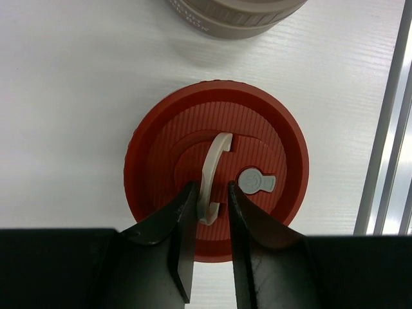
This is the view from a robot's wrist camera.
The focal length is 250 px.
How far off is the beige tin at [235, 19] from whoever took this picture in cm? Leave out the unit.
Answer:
14.5
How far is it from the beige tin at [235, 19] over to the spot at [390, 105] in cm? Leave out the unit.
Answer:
18.0
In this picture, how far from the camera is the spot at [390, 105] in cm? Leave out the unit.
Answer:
23.2
